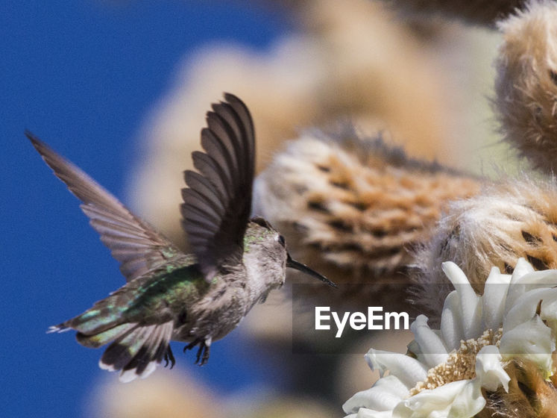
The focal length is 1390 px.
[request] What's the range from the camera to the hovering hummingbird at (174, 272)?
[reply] 26.5 cm, roughly.
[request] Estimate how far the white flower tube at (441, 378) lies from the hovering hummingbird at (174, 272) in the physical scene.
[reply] Approximately 5.5 cm.
